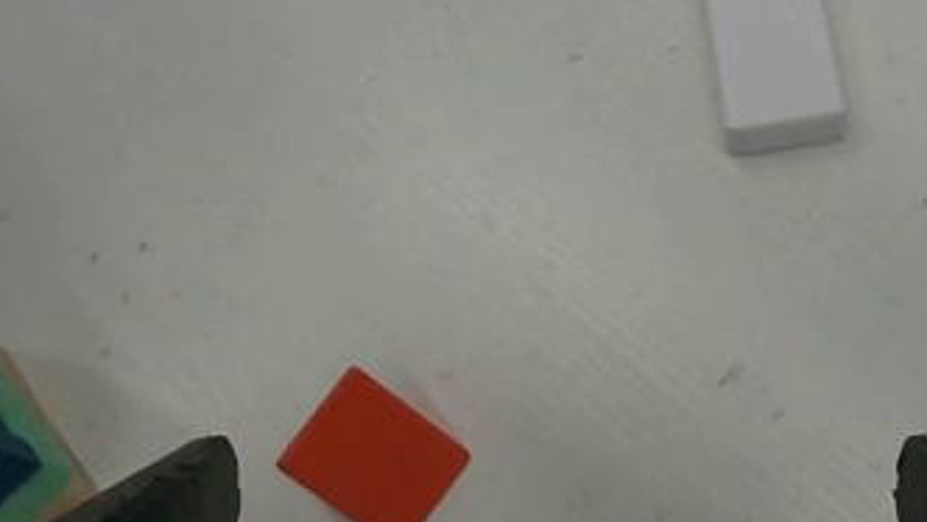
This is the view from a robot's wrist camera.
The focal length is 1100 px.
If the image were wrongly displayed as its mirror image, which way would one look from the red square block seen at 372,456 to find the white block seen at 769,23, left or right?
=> left
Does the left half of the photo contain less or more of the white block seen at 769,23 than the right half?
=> less
